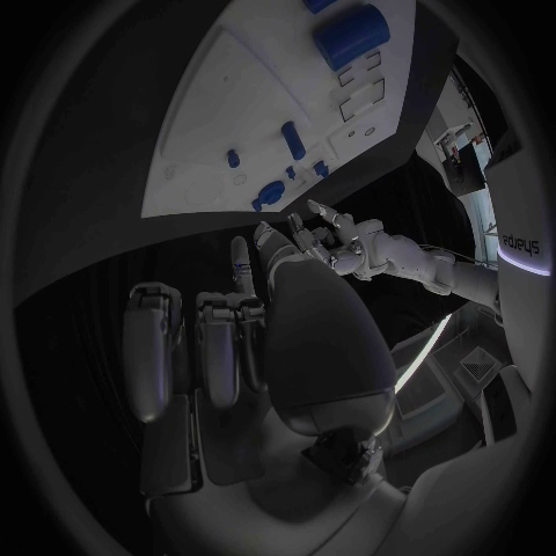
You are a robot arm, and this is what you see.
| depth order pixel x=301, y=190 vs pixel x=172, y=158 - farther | pixel x=301, y=190 |
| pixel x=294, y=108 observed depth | 0.13 m |
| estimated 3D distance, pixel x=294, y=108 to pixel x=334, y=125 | 0.11 m |
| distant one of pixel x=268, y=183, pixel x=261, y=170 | pixel x=268, y=183 |
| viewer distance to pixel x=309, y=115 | 0.16 m |
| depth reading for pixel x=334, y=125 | 0.19 m |
